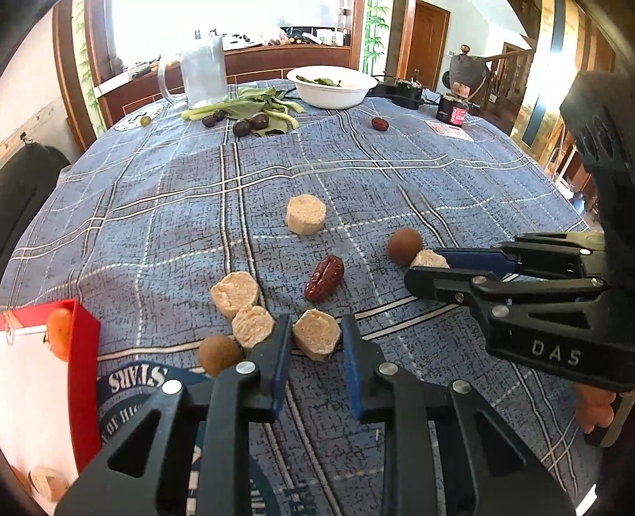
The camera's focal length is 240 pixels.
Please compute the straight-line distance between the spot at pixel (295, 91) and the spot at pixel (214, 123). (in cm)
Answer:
20.0 centimetres
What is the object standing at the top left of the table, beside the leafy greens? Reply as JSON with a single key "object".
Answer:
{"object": "clear pitcher with a handle"}
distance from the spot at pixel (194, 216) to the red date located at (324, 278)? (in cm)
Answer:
12.0 centimetres
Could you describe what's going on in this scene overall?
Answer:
Black gripper jaws reach over a cloth-covered table scattered with pale round chunks, brown balls and a wrinkled dark red fruit. Leafy greens, a clear pitcher and a white bowl sit toward the far side, and a second gripper reaches in from the right. The room behind has wooden trim, a doorway and a staircase railing.
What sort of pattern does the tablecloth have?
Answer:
Pale crisscrossing plaid lines
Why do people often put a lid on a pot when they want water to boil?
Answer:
The lid traps heat and steam, so the water boils sooner.
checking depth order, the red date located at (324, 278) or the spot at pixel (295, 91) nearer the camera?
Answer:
the red date located at (324, 278)
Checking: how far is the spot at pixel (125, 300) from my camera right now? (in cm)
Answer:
12.9 centimetres
